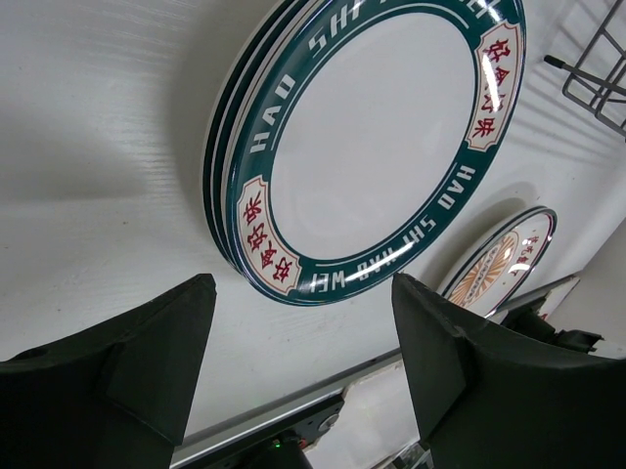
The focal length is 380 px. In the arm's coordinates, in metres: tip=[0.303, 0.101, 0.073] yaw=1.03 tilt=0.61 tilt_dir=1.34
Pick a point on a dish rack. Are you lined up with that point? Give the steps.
Dish rack: at (607, 93)
Going straight down, the gripper lands at: (260, 235)
Gap right in the picture ≈ 0.373 m
Gap up in the picture ≈ -0.020 m (as if seen from straight overhead; perspective puts the point's pixel above the landing spot)
Picture right, in the arm's axes = (cos(yaw), sin(yaw)) = (cos(1.03), sin(1.03)) = (0.515, 0.857)
Picture up, in the arm's axes = (-sin(yaw), cos(yaw)) = (-0.857, 0.515)
Move = gap right × picture right + gap up × picture up = 0.373 × (0.515, 0.857) + (-0.020) × (-0.857, 0.515) = (0.209, 0.309) m
Target = tip + move = (0.303, 0.101) + (0.209, 0.309) = (0.512, 0.410) m
Length of the move = √(0.209² + 0.309²) = 0.373 m
Lined up (within 0.02 m)? 0.373 ≥ 0.02, so no
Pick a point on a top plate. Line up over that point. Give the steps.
Top plate: at (377, 119)
Going straight down, the gripper lands at: (260, 235)
Gap right in the picture ≈ 0.079 m
Gap up in the picture ≈ 0.028 m
Picture right, in the arm's axes = (cos(yaw), sin(yaw)) = (cos(1.03), sin(1.03)) = (0.515, 0.857)
Picture up, in the arm's axes = (-sin(yaw), cos(yaw)) = (-0.857, 0.515)
Move = gap right × picture right + gap up × picture up = 0.079 × (0.515, 0.857) + 0.028 × (-0.857, 0.515) = (0.017, 0.082) m
Target = tip + move = (0.303, 0.101) + (0.017, 0.082) = (0.320, 0.183) m
Length of the move = √(0.017² + 0.082²) = 0.084 m
Lined up to begin with (within 0.02 m)? 0.084 ≥ 0.02, so no
